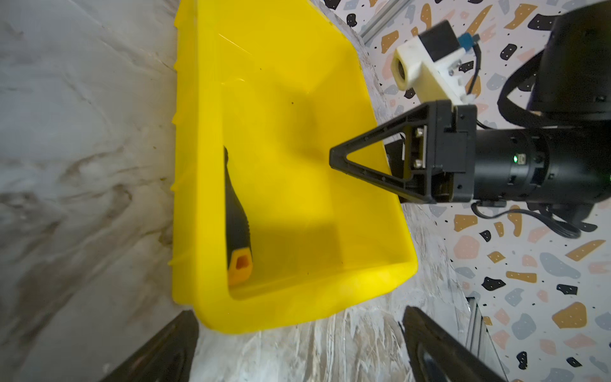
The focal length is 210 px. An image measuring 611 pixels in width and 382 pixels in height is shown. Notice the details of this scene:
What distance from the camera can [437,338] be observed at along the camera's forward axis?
7.3cm

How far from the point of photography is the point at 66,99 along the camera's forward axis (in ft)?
0.39

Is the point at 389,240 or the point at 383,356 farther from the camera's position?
the point at 383,356

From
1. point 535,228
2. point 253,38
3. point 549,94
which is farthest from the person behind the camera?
point 535,228

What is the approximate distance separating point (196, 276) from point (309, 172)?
0.541 feet

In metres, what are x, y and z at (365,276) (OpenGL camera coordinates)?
(0.044, -0.049, -0.150)

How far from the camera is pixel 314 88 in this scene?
275 millimetres

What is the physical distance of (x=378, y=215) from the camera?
0.20m

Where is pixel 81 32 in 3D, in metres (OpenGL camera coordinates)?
(-0.136, 0.098, -0.133)

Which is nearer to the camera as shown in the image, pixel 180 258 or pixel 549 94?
pixel 180 258

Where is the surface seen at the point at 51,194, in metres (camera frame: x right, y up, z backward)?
(-0.120, 0.004, -0.103)

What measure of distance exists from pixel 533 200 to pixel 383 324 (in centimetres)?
18.0

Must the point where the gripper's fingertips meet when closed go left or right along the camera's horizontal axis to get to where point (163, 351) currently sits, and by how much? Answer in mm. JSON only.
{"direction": "left", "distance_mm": 45}

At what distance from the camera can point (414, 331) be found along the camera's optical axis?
8.6 cm

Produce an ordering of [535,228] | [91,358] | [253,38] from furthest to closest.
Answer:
1. [535,228]
2. [253,38]
3. [91,358]

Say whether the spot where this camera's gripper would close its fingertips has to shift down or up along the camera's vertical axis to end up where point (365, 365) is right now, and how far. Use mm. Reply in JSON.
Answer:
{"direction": "down", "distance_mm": 99}

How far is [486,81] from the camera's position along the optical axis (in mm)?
488

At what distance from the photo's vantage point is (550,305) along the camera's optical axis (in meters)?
0.47

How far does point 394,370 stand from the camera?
23.7 cm

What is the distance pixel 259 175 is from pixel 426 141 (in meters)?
0.13

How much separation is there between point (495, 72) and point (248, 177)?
614 millimetres

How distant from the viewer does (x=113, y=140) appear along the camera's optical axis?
127 mm

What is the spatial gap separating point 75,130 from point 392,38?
714 mm

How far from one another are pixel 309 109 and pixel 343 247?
16.4cm

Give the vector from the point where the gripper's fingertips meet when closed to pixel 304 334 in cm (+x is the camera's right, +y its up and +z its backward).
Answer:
(0.3, -4.9, -8.0)

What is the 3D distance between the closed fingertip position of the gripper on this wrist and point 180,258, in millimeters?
70

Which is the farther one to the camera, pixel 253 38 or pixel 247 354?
pixel 253 38
